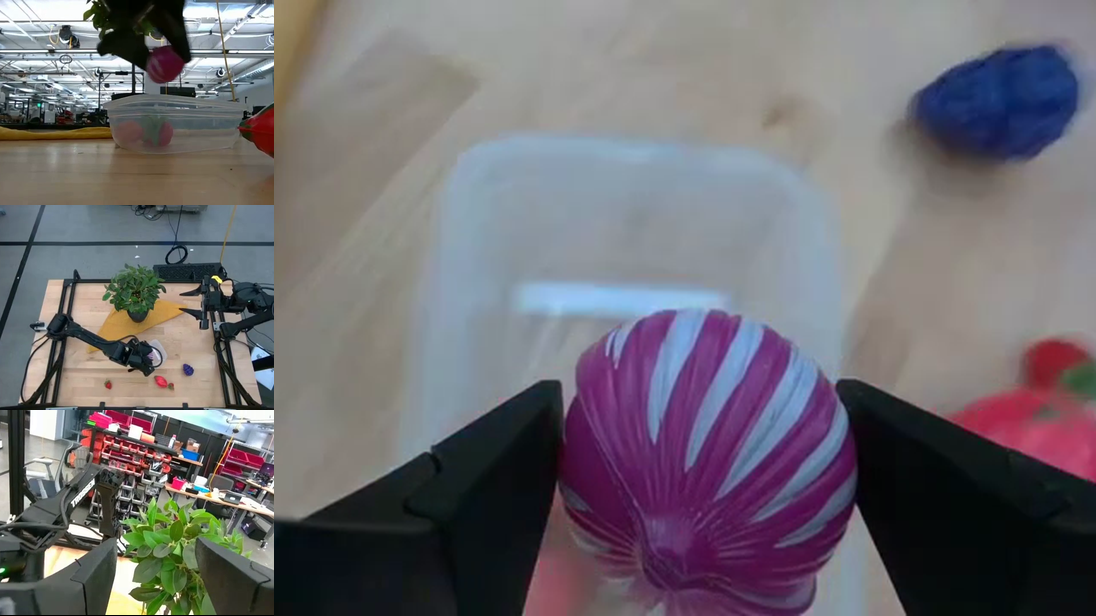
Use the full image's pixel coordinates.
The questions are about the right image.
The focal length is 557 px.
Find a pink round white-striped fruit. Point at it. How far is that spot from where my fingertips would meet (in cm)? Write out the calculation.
Where the fingertips would meet: pixel (704, 410), depth ≈ 11.0 cm
Pink round white-striped fruit: pixel (701, 452), depth ≈ 8.3 cm
Ahead = object depth - fingertip depth = 8.3 - 11.0 = -2.7 cm
Right of the fingertips ≈ -0.3 cm
Down from the fingertips ≈ 0.2 cm
Distance = √(ahead² + right² + down²) = √((-2.7)² + (-0.3)² + 0.2²) = 2.7 cm
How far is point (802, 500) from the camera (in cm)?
8.2
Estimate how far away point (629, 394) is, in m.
0.088
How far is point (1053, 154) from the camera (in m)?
0.262
